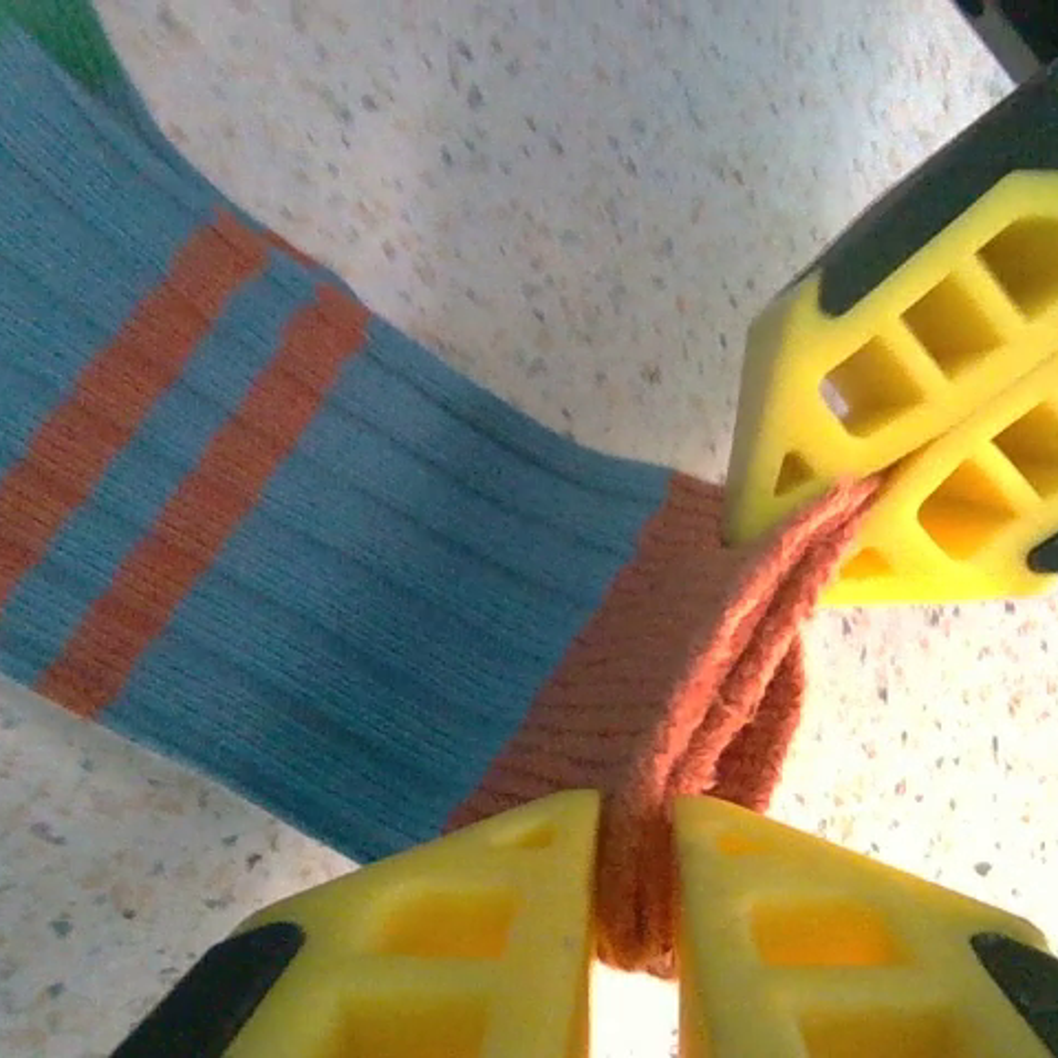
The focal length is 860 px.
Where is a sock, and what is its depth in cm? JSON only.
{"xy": [223, 519], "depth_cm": 13.5}
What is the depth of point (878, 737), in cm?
19.0
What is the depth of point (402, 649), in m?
0.142
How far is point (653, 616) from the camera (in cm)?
11.8
